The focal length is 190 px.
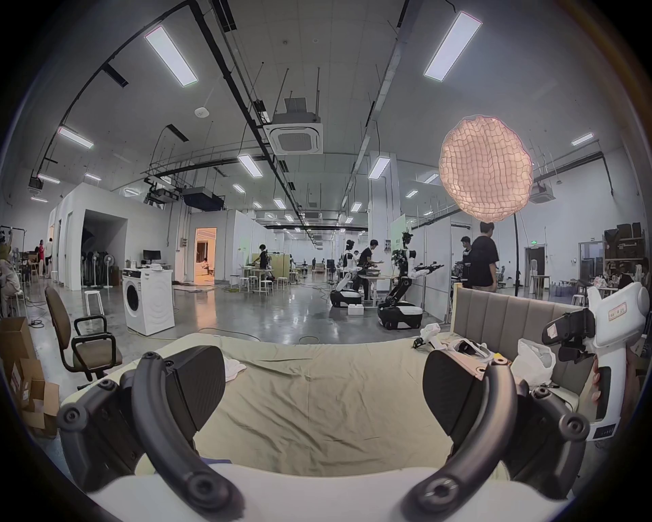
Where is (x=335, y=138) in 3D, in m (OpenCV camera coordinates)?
(0.316, -4.180, 5.650)

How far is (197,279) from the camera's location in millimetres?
6651

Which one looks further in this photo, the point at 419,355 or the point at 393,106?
the point at 393,106

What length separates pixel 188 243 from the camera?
257.18 inches

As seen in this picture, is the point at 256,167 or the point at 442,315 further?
the point at 256,167

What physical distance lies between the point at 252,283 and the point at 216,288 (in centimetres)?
134.6

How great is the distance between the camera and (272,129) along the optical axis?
9.042ft

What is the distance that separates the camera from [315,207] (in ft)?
28.80

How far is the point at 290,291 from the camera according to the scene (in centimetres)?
649.9

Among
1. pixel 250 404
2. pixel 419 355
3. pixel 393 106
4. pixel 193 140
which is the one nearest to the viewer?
pixel 250 404

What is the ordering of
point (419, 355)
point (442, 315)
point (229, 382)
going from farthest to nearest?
point (442, 315) → point (419, 355) → point (229, 382)

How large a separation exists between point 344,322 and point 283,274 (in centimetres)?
411.1

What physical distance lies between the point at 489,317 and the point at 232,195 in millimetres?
9000

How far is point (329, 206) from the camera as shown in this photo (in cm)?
875.2

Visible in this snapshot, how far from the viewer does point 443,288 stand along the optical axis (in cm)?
285.8

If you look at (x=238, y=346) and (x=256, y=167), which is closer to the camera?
(x=238, y=346)

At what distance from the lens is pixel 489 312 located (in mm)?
875

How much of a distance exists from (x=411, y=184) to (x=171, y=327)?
30.619ft

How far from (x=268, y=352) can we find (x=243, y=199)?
811.5 cm

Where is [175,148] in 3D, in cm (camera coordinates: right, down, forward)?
(-568.4, -427.8, 489.6)

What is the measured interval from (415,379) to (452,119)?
247.44 inches

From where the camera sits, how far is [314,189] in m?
8.78

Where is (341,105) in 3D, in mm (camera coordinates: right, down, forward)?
(417, -4227, 4068)
